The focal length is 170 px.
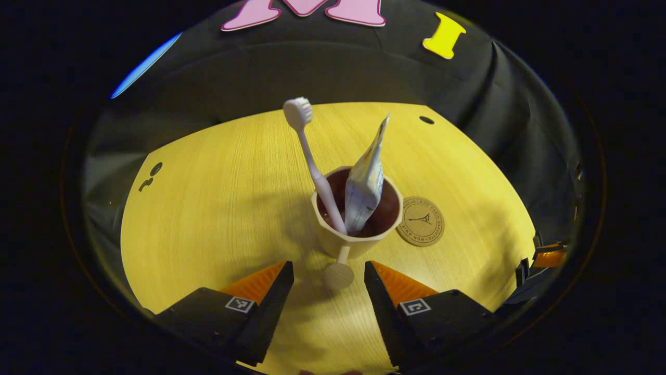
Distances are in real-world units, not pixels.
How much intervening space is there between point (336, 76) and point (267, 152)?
289 millimetres

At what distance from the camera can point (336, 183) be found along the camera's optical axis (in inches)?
6.11

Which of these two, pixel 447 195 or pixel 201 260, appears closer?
pixel 201 260

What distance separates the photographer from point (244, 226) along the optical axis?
0.677 ft

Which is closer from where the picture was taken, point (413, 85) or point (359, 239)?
point (359, 239)

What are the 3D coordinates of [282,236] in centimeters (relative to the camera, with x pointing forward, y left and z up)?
(20.4, 6.5, -6.7)

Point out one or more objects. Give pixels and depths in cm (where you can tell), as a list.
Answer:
- toothpaste (367, 180)
- cream cup (354, 241): 11.1 cm
- white toothbrush (312, 162)
- round brown coaster (420, 221): 22.6 cm

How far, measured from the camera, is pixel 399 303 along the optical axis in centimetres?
6.5

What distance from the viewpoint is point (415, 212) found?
0.770 ft

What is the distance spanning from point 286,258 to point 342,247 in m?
0.103

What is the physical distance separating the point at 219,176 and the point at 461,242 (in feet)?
1.458

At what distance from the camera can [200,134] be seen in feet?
1.089

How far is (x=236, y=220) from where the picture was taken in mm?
209

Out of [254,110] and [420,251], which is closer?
[420,251]

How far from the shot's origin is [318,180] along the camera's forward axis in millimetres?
122

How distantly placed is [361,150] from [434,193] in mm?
166

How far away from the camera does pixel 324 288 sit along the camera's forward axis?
0.550 feet

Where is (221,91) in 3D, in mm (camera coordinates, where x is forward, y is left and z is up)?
(266, 268, 274)
